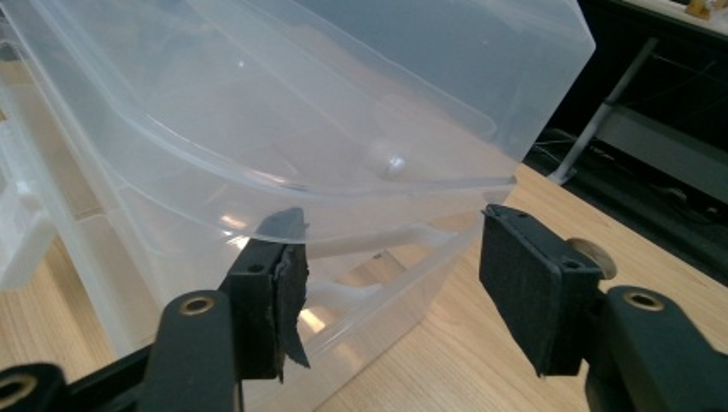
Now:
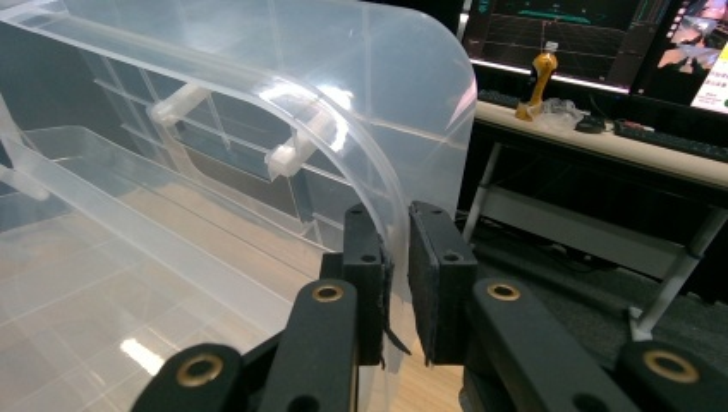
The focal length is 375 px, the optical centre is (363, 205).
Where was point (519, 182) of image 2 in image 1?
[653, 108]
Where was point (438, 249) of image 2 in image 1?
on the gripper
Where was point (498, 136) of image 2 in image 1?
[657, 29]
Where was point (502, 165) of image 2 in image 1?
[638, 84]
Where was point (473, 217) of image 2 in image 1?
[584, 138]
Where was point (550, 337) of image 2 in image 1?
on the gripper
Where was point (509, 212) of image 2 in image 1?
[630, 138]
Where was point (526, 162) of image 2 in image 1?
[672, 83]
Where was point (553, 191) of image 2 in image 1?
[696, 124]
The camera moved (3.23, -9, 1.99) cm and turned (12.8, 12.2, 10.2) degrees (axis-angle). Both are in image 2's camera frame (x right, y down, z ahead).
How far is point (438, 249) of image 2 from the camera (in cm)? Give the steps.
Same point in image 1: it moves with the camera, so can't triangulate
Depth by eye ≈ 8.2 cm
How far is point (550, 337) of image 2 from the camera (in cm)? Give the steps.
Same point in image 1: it moves with the camera, so can't triangulate
Depth by eye ≈ 5.9 cm
